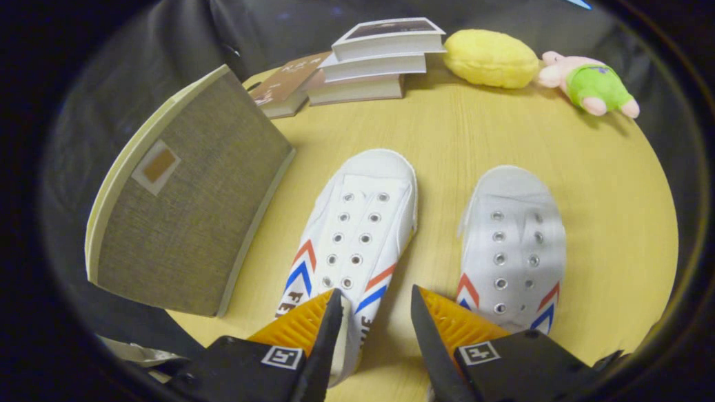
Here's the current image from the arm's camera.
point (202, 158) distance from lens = 0.18 m
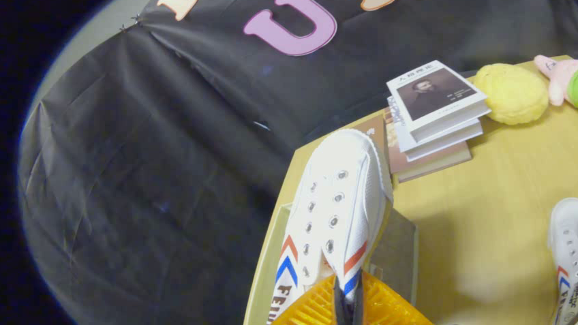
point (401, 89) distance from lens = 0.48 m
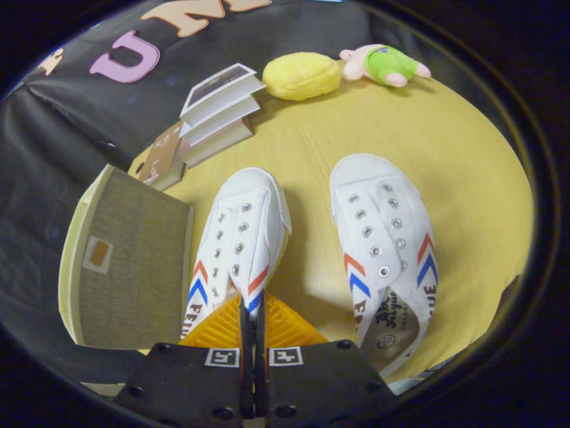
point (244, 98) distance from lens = 0.29 m
